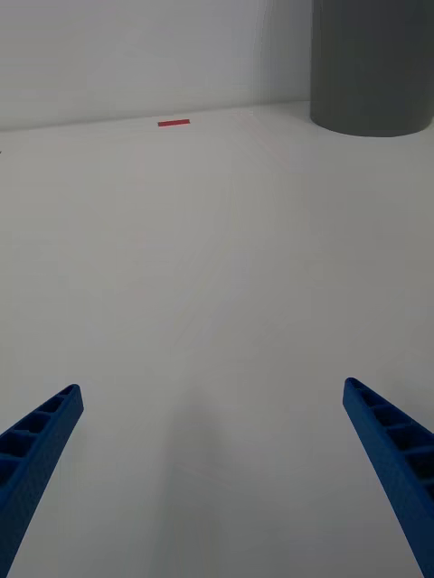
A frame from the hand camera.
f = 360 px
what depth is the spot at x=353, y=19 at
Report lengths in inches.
14.5
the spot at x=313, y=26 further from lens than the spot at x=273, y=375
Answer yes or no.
yes
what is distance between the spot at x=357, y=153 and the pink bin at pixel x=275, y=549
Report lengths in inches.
not in frame
